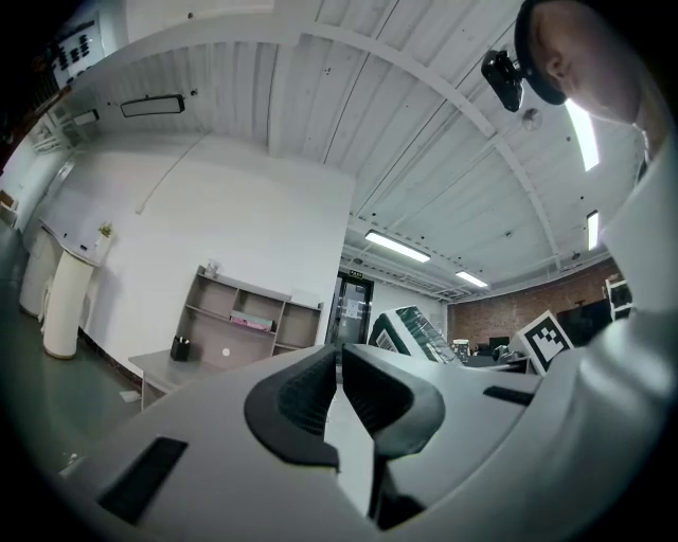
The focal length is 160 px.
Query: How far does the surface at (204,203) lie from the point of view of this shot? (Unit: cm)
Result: 107.5
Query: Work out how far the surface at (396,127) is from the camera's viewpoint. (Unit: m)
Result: 1.189
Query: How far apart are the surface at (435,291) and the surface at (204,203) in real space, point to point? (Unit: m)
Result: 5.764
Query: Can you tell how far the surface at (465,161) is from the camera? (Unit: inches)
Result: 50.0
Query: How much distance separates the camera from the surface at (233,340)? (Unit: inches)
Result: 35.1
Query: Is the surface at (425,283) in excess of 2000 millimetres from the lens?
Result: Yes
